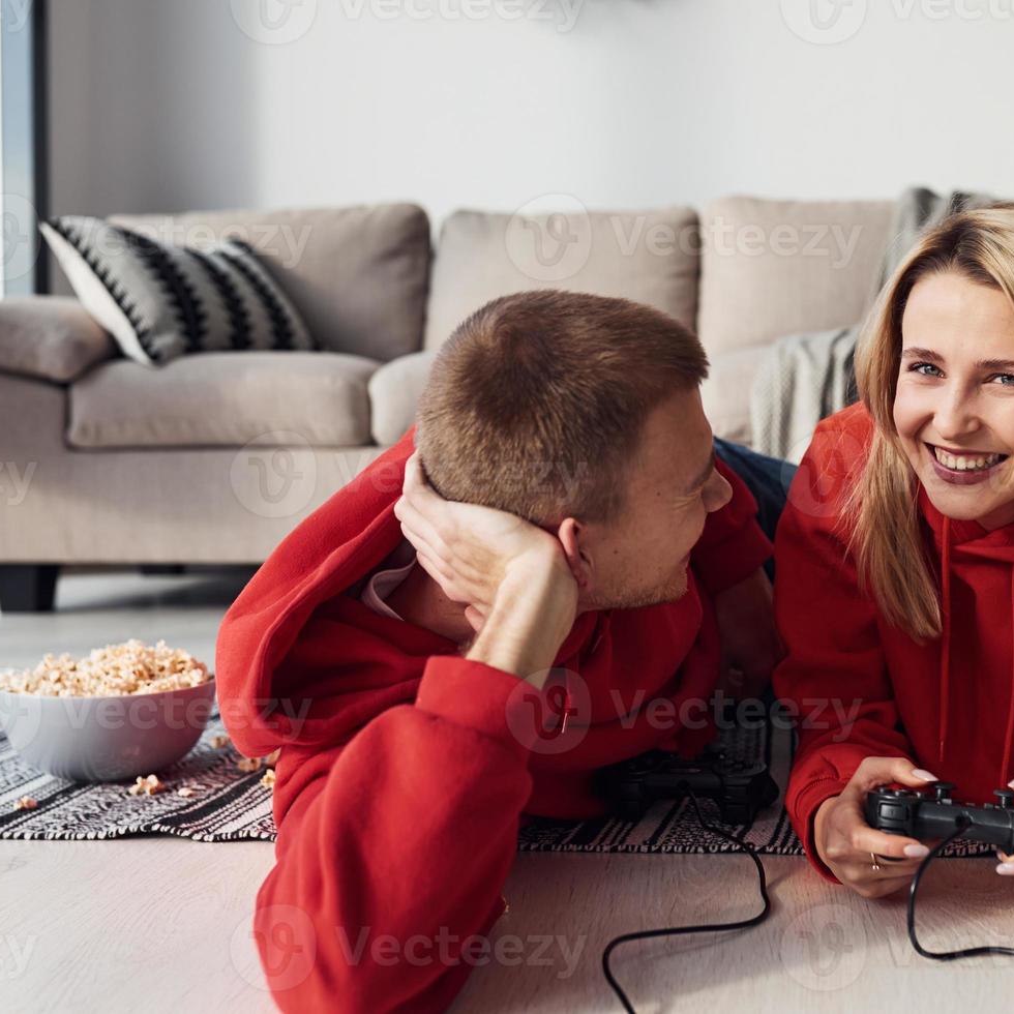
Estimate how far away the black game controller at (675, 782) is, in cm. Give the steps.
Opposite edges: (594, 778), (778, 792)
Physical size ≈ 18.6 cm
Apparent size = √((778 - 594)² + (792 - 778)²) = 185 px
Focal length ≈ 1250 px
Depth = focal length × physical size / apparent size = 1250 × 18.6 / 185 = 125.7 cm
